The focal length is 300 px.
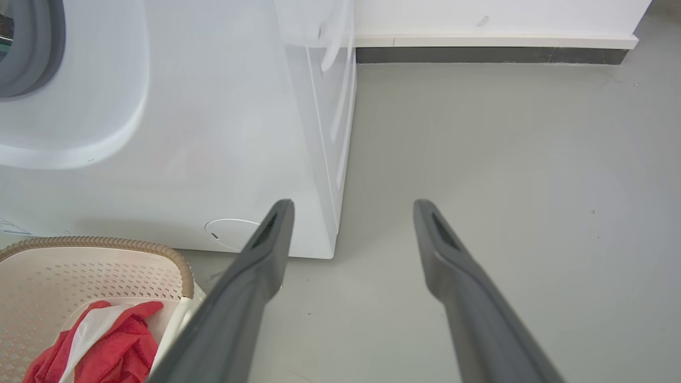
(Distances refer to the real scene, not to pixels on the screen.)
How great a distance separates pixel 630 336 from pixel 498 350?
50.1 centimetres

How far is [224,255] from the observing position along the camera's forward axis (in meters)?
0.50

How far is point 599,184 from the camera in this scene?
0.52 meters

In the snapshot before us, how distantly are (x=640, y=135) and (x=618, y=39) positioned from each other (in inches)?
10.39

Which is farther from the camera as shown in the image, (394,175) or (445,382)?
(394,175)

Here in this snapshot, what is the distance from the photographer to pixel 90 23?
0.688ft

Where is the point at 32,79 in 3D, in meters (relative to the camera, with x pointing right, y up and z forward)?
(-0.266, 0.097, 0.253)

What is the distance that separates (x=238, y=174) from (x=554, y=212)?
509 mm

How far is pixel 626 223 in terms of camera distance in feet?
1.55

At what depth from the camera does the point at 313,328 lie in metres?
0.42

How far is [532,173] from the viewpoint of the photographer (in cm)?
55.2

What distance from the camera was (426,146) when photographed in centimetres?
62.0

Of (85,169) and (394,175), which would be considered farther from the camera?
(394,175)

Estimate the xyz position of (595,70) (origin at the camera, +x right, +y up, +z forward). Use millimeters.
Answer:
(644, 306, 721)

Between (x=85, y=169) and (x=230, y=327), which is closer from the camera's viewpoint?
(x=230, y=327)

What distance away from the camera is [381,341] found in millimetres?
406

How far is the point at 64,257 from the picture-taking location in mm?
389

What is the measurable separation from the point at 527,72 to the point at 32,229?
1077 mm

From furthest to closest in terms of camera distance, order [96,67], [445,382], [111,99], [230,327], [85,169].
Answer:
1. [445,382]
2. [85,169]
3. [111,99]
4. [96,67]
5. [230,327]

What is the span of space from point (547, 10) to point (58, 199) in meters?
0.97

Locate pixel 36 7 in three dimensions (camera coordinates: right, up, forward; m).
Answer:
(-0.210, 0.127, 0.199)

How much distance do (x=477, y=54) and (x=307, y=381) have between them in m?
0.81

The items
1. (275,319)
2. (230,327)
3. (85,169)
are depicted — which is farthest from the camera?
(275,319)
